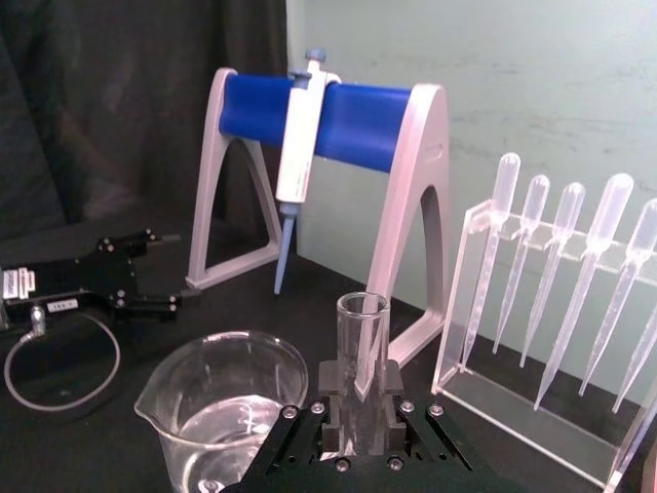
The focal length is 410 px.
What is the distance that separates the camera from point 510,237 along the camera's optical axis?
0.30 meters

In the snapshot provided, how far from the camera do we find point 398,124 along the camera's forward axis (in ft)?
1.09

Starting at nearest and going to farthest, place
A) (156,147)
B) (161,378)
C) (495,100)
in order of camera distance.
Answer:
(161,378), (495,100), (156,147)

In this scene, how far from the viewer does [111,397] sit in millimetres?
379

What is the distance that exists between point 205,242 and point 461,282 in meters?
0.35

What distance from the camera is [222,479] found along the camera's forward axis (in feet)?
0.70

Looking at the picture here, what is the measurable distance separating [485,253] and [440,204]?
70 millimetres

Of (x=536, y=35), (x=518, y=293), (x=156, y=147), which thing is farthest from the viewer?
(x=156, y=147)

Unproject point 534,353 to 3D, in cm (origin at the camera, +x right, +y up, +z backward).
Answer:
(38.4, -19.8, -74.7)

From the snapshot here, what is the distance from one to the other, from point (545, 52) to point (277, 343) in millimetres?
581

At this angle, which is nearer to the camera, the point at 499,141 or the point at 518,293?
the point at 499,141

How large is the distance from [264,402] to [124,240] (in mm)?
218

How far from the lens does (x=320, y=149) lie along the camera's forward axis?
386 millimetres

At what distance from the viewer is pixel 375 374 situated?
13.9cm

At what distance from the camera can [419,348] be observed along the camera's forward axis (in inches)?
17.56

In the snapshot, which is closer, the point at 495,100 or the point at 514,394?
the point at 514,394

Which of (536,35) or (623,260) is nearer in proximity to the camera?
(623,260)

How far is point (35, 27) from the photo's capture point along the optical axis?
1.940 feet

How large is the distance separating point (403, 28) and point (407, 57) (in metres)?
0.05

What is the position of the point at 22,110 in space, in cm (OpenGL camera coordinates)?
(-46.5, 20.8, -60.9)

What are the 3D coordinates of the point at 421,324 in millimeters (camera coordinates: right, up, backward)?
(110, -91, -477)

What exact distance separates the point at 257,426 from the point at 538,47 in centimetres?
62.6

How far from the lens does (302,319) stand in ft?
1.68
